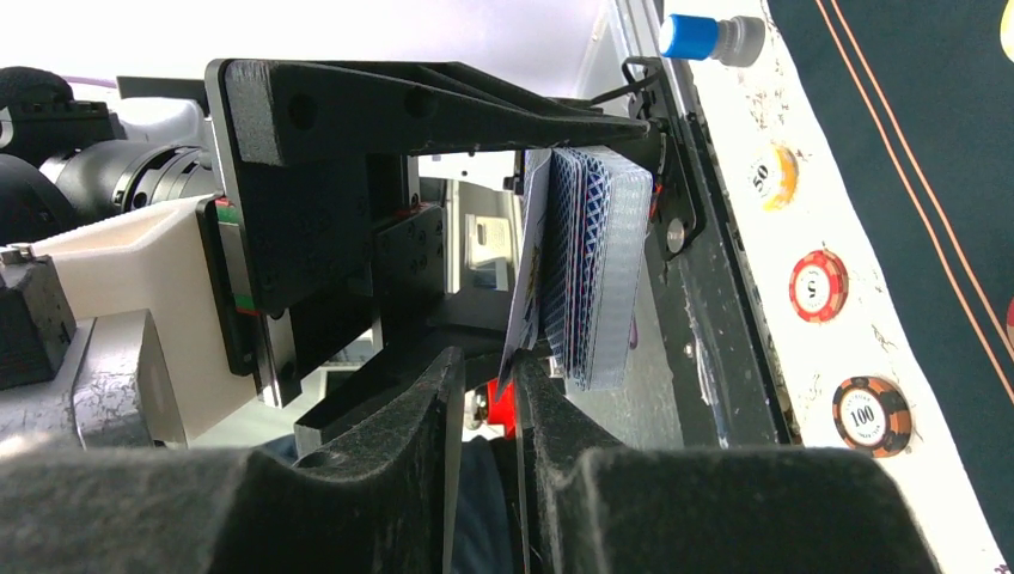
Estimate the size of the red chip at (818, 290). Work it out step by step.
Actual size ≈ 4.1 cm
Endpoints: (818, 250), (818, 322)
Apparent size = 322 − 250 = 72 px
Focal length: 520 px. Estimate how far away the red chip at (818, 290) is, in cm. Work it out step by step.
Depth = focal length × actual size / apparent size = 520 × 4.1 / 72 = 29.6 cm
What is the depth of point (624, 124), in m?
0.164
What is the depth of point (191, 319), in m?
0.123
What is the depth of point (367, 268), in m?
0.174
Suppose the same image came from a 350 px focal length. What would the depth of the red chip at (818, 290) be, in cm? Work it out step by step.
Depth = focal length × actual size / apparent size = 350 × 4.1 / 72 = 19.9 cm
